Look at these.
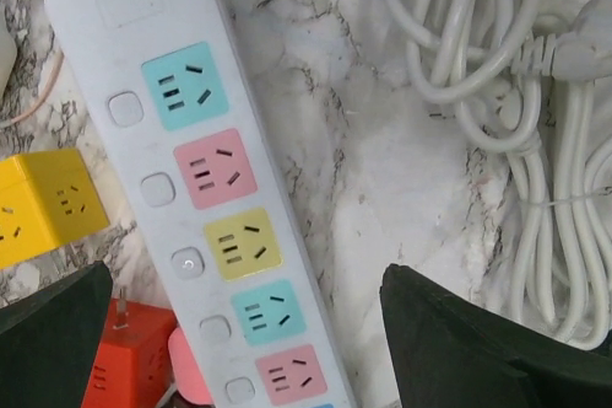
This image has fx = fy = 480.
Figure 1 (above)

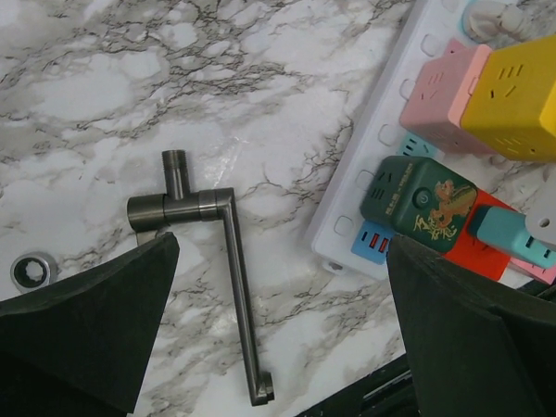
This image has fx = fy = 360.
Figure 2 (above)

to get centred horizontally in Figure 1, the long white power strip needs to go right.
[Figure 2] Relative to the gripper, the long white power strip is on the right.
